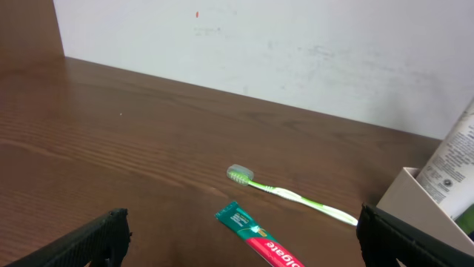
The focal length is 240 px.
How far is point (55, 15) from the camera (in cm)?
59.7
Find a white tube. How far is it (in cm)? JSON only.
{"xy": [445, 178], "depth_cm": 24.3}
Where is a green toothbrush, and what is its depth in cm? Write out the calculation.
Position in the image: (239, 173)
Endpoints: (227, 169), (352, 225)
Apparent size = √((352 − 227)² + (225 − 169)²) = 137 px
Actual size ≈ 18.7 cm
Depth = focal length × actual size ÷ apparent size = 240 × 18.7 ÷ 137 = 32.8 cm
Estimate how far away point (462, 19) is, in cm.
47.5
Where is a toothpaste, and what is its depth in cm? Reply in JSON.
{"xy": [232, 216], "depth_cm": 29.0}
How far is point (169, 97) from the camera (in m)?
0.55
